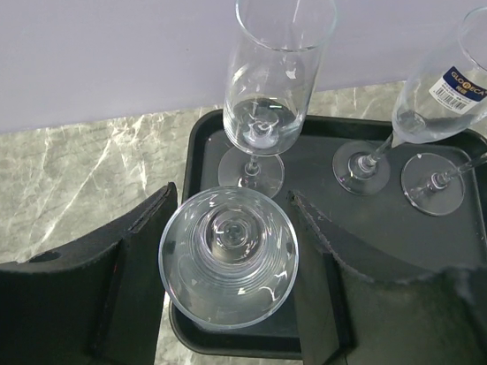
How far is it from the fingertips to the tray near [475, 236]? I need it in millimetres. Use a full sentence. From the fingertips, the distance to the tray near [475, 236] comes to 345 mm.
